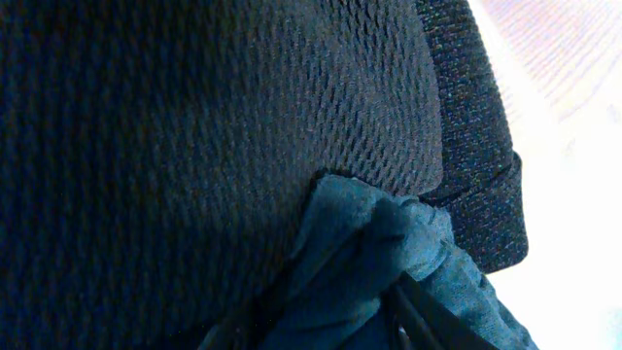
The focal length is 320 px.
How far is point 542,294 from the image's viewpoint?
0.218 m

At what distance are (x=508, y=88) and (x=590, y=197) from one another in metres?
0.107

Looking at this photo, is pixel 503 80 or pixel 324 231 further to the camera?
pixel 503 80

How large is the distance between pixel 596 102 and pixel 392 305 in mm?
290

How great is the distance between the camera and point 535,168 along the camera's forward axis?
0.232 m

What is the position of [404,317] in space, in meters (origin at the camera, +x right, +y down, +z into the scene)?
(0.022, 0.034, 0.075)

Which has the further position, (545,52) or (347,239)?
(545,52)

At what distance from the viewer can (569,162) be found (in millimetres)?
241

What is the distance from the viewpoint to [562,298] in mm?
223

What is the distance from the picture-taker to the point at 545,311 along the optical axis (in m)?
0.218

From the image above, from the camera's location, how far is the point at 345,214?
0.091m

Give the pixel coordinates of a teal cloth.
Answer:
(369,262)

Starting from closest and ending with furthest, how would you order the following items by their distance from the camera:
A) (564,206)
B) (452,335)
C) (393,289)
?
(452,335) → (393,289) → (564,206)

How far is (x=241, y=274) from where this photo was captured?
0.085m

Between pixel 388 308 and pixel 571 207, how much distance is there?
231mm

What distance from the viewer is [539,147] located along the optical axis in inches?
9.28

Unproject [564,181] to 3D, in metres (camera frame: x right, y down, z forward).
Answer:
(0.190, 0.004, 0.237)

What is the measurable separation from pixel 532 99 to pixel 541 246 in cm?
11.0
